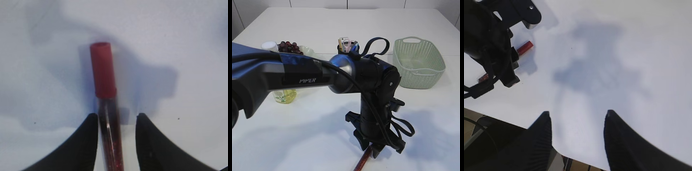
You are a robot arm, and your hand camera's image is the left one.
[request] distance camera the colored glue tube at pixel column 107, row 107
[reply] around 11.0 centimeters
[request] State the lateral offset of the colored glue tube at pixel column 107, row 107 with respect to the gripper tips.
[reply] 0.7 centimeters left
